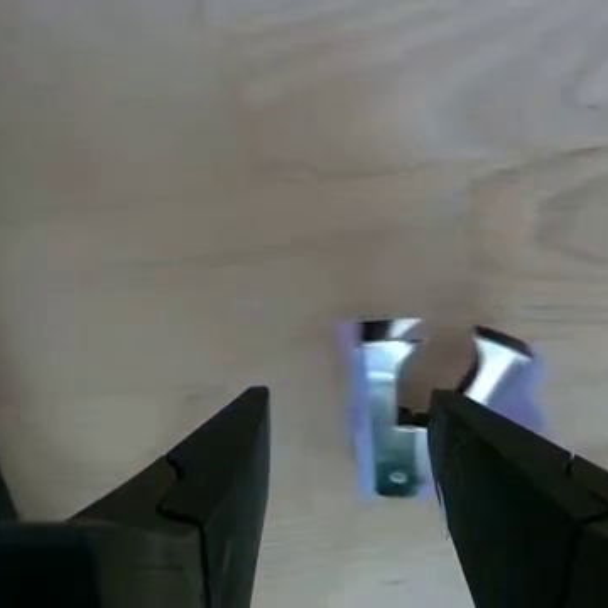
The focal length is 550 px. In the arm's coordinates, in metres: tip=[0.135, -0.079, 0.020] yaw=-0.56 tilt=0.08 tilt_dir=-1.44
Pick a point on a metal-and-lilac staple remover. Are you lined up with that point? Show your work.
Metal-and-lilac staple remover: pixel (389, 414)
Where the gripper would land: (328, 330)
Gap right in the picture ~ 0.014 m
Gap up in the picture ~ -0.018 m
Picture right, in the arm's axes = (cos(yaw), sin(yaw)) = (cos(-0.56), sin(-0.56)) = (0.847, -0.531)
Picture up, in the arm's axes = (-sin(yaw), cos(yaw)) = (0.531, 0.847)
Move = gap right * picture right + gap up * picture up = 0.014 * (0.847, -0.531) + (-0.018) * (0.531, 0.847) = (0.002, -0.023) m
Target = tip + move = (0.135, -0.079) + (0.002, -0.023) = (0.137, -0.102) m
Distance to move = sqrt(0.002**2 + (-0.023)**2) = 0.023 m
Lined up (within 0.02 m)? 0.023 >= 0.02, so no
